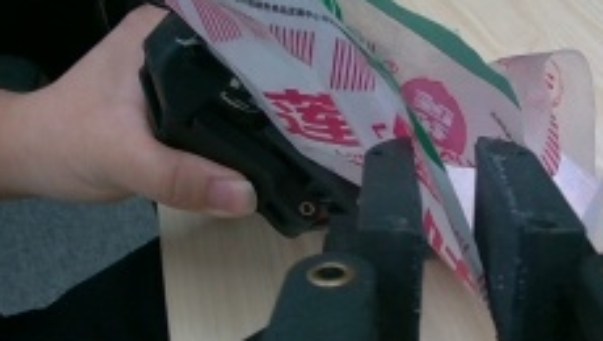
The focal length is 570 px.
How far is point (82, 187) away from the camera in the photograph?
24.6 cm

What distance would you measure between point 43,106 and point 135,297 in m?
0.17

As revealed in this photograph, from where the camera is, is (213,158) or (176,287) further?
(176,287)

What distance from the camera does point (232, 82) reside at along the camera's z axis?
0.20 metres

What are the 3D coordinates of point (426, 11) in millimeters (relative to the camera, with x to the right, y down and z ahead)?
(87, -111, 385)

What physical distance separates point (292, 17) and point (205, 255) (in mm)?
193

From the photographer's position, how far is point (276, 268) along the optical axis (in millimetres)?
287

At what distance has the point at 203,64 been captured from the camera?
0.20 meters

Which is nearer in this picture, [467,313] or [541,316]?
[541,316]

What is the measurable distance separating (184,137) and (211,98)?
0.02 metres

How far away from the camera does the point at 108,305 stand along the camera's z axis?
38.6 centimetres

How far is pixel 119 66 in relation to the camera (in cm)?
23.3

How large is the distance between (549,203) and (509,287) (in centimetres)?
1.3

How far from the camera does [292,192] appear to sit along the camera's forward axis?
21.4 centimetres

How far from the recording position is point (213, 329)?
0.28 metres

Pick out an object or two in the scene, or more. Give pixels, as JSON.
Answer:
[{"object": "plastic bag", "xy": [365, 59]}]

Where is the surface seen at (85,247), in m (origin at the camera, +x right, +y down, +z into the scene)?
(-0.430, 0.156, 1.243)

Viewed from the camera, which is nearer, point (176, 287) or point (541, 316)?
point (541, 316)
